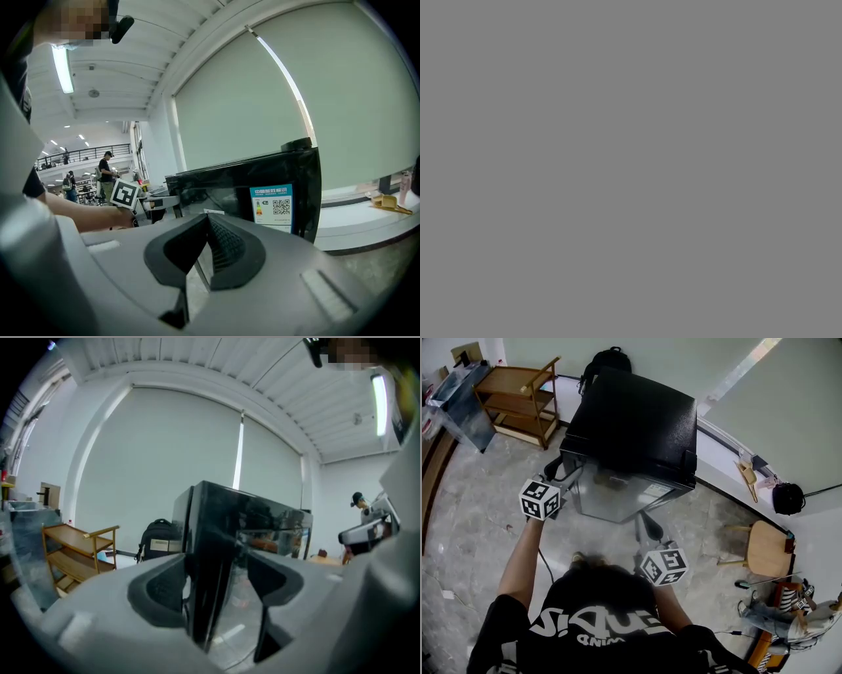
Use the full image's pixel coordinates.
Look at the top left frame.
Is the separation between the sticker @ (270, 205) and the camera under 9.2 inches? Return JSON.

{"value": true}

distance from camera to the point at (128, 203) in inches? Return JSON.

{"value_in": 7.6}

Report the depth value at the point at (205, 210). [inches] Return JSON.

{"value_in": 9.2}

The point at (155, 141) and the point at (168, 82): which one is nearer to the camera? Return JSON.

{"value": "point at (168, 82)"}

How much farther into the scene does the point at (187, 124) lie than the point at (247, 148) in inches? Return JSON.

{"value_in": 22.7}

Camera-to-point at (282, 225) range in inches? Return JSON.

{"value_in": 5.0}

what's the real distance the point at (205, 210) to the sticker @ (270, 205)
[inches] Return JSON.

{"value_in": 6.0}

